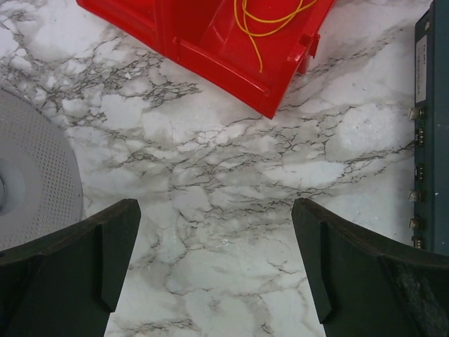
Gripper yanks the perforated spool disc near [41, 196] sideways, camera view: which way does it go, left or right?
Right
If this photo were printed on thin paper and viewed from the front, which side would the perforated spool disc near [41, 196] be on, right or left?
Left
